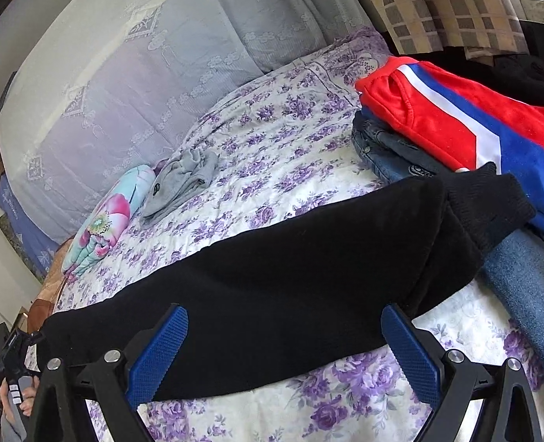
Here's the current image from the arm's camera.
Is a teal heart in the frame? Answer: No.
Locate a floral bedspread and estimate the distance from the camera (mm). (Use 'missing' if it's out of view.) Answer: [283, 147], 494mm
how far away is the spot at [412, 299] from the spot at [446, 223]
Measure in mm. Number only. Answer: 45
